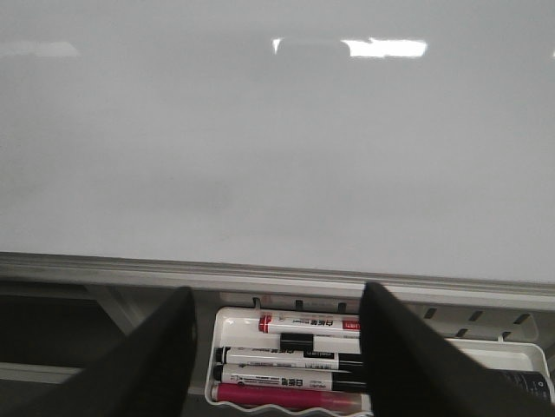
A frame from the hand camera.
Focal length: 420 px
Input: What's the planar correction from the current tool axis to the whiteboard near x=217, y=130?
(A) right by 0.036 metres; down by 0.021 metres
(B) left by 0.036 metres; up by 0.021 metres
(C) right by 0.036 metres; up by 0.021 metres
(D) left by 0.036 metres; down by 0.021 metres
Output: B
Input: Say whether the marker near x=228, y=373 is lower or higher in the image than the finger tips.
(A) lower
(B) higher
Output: A
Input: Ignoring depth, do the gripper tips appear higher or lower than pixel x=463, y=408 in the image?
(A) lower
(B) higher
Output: B
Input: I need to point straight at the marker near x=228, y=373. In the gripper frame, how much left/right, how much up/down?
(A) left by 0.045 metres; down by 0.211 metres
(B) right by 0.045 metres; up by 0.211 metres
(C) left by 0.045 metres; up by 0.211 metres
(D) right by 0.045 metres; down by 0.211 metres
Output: A
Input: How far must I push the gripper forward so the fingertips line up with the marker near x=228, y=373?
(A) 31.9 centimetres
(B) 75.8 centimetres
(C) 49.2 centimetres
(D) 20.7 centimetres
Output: D
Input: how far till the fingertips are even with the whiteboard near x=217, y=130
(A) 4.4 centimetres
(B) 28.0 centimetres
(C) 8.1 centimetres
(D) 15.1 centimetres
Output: D
